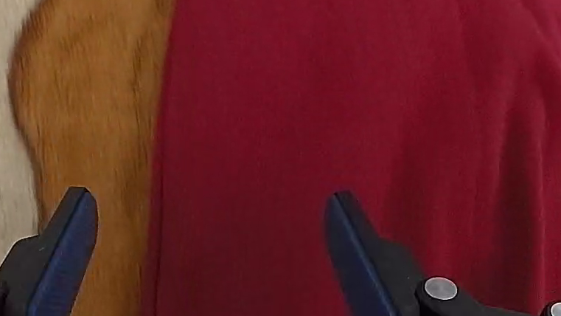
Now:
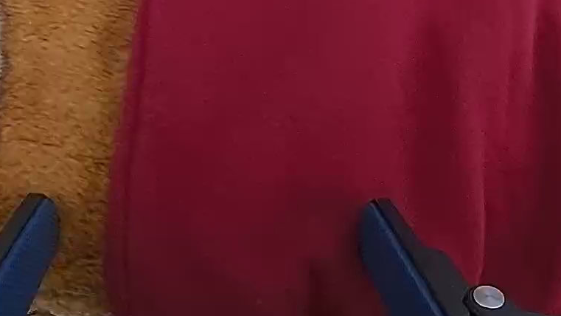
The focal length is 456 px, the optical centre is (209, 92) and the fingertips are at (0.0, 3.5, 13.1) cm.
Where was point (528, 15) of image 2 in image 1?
[496, 126]
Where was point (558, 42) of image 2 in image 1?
[525, 146]
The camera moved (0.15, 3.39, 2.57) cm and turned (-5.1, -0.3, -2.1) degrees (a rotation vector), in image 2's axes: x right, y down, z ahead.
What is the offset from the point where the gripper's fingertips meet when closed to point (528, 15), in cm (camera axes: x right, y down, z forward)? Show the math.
In image 1: (496, 126)
Lens distortion: too large to triangulate
Estimated depth: about 14.6 cm
Right of the camera: about 12.6 cm
Down from the camera: about -3.0 cm
Offset = (right, down, depth) - fingertips = (12.6, -3.0, 14.6) - (0.0, 3.5, 13.1) = (12.6, -6.5, 1.5) cm
Between the fingers? no
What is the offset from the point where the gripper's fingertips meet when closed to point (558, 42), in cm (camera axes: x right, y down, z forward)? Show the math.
In image 1: (525, 146)
Lens distortion: too large to triangulate
Estimated depth: about 14.3 cm
Right of the camera: about 14.1 cm
Down from the camera: about -2.0 cm
Offset = (right, down, depth) - fingertips = (14.1, -2.0, 14.3) - (0.0, 3.5, 13.1) = (14.1, -5.5, 1.2) cm
Between the fingers? no
